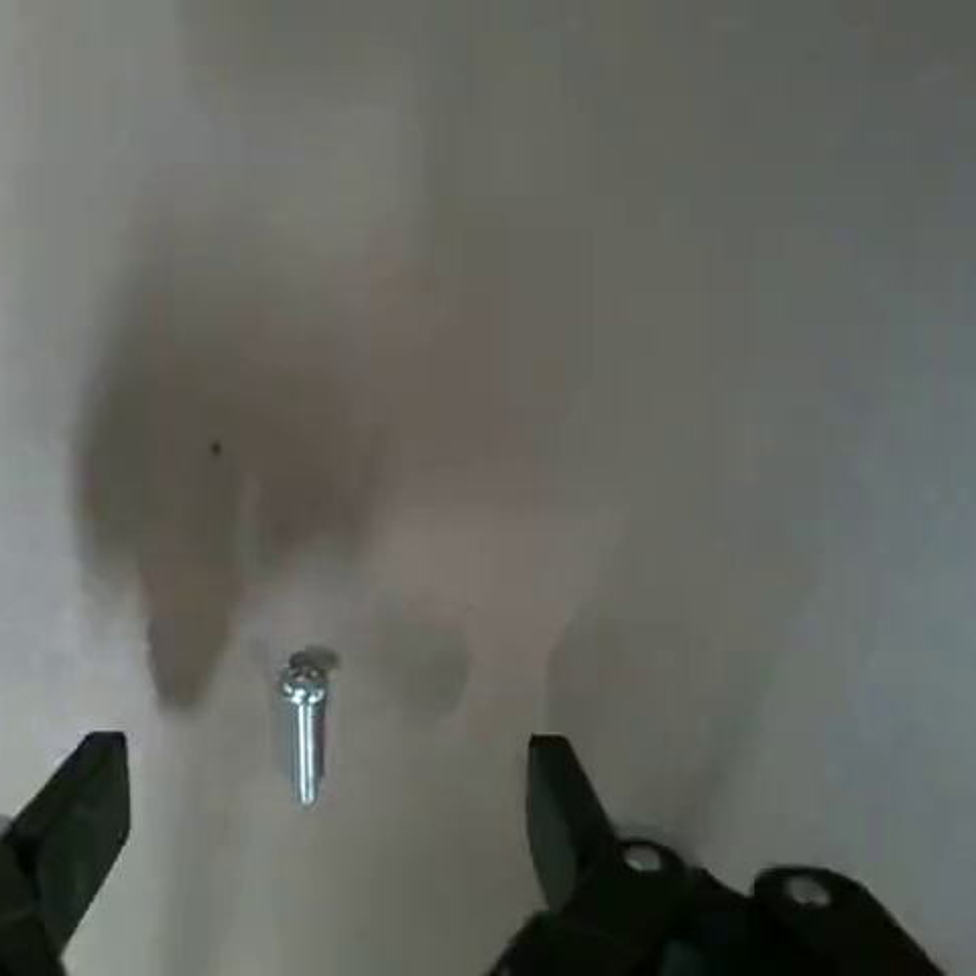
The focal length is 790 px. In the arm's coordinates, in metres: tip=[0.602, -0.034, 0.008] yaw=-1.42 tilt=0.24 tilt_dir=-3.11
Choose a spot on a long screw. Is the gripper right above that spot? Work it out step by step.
Long screw: pixel (306, 722)
Spot straight below the gripper: (336, 726)
Error right in the image ≈ -0.005 m
Error up in the image ≈ 0.004 m
Image right, in the arm's axes = (cos(yaw), sin(yaw)) = (cos(-1.42), sin(-1.42)) = (0.150, -0.989)
Image up, in the arm's axes = (-sin(yaw), cos(yaw)) = (0.989, 0.150)
Move = error right × image right + error up × image up = -0.005 × (0.150, -0.989) + 0.004 × (0.989, 0.150) = (0.003, 0.006) m
Target = tip + move = (0.602, -0.034) + (0.003, 0.006) = (0.605, -0.028) m
Distance to move = √(0.003² + 0.006²) = 0.007 m
Lined up (within 0.02 m)? 0.007 < 0.02, so yes
